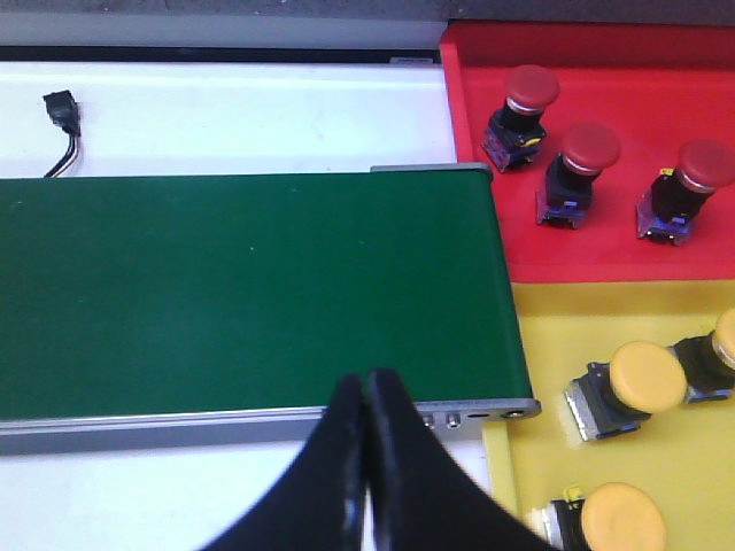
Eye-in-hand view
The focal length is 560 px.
Work out how far the gripper fingertips are from the red button near (x=532, y=85). Roughly is fine. Spell it out.
Thirty-three centimetres.
Could you estimate how far the yellow tray near (x=680, y=456) is from the fingertips of the gripper? Roughly is fine. Spell it out.
Thirty-one centimetres.
What is the fingertip distance to the yellow button near (x=621, y=519)? Roughly is fine. Spell it out.
Twenty centimetres.
